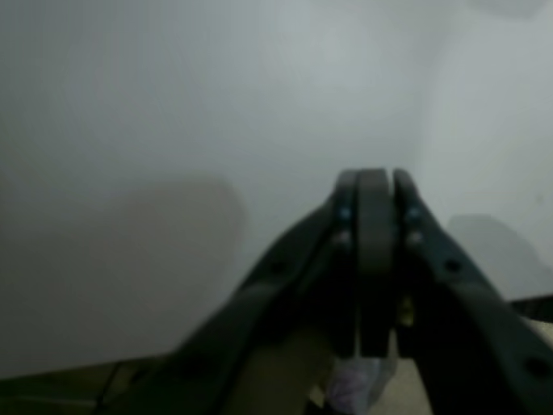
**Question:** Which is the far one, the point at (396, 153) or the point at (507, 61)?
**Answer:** the point at (396, 153)

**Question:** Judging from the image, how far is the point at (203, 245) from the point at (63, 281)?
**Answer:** around 0.089 metres

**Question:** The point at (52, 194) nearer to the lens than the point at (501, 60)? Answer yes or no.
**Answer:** no

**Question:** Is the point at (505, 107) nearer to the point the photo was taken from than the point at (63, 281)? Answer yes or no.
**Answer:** yes

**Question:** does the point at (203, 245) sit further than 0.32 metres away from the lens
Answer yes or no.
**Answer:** no

